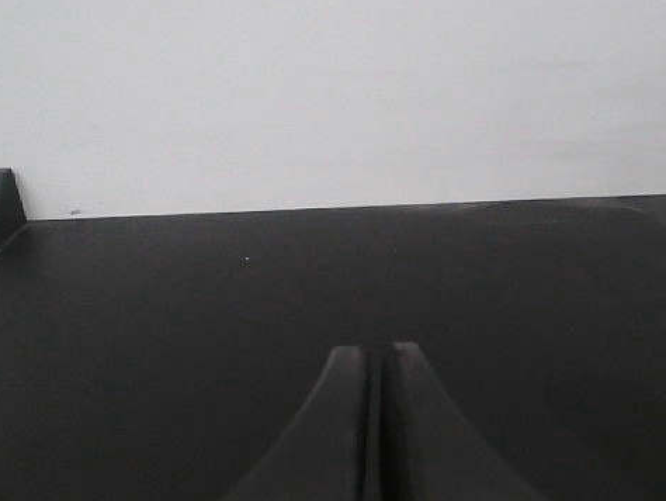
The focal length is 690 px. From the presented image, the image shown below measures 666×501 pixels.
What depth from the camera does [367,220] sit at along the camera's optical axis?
0.770 metres

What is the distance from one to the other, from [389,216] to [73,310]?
0.338 m

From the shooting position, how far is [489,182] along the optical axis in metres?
0.851

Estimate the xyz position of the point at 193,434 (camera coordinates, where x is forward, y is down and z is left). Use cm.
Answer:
(49.2, 12.6, 9.6)

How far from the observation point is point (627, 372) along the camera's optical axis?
1.788ft

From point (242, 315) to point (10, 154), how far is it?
1.319ft

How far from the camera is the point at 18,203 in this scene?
33.47 inches

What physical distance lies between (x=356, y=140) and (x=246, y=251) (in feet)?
0.675

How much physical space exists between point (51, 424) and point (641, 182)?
27.97 inches

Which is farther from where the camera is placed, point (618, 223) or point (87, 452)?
point (618, 223)

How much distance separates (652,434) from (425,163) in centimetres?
43.8

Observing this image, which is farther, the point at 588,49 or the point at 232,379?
the point at 588,49

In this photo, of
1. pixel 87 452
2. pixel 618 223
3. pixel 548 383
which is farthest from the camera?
pixel 618 223

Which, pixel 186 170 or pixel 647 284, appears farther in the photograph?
pixel 186 170

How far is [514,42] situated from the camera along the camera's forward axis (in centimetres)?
76.8

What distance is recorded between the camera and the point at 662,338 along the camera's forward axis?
0.583m

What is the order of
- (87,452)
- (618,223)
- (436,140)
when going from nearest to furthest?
(87,452)
(618,223)
(436,140)

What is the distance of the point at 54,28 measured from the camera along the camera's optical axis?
0.759m

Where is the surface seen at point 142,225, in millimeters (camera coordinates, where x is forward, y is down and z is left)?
(768, -27, 207)

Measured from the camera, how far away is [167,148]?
32.50 inches

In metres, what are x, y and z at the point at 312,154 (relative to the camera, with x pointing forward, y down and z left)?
(0.829, -0.115, 0.025)

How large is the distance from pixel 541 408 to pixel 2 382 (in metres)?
0.404

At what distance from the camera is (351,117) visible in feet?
2.649
